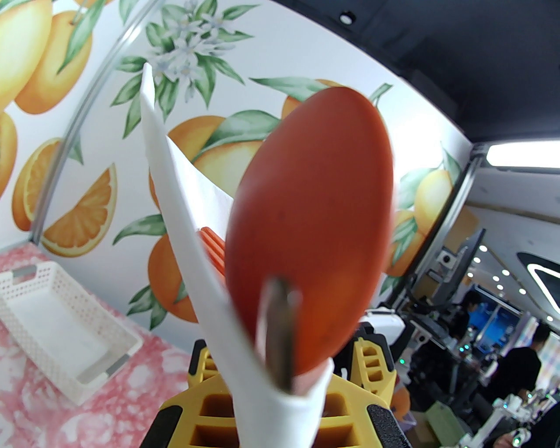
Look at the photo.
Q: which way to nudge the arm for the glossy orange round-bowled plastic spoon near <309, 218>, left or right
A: right
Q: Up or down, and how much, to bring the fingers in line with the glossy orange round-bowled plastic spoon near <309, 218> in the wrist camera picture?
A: up 2 inches
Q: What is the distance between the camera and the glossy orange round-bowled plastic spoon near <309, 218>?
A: ~3 inches
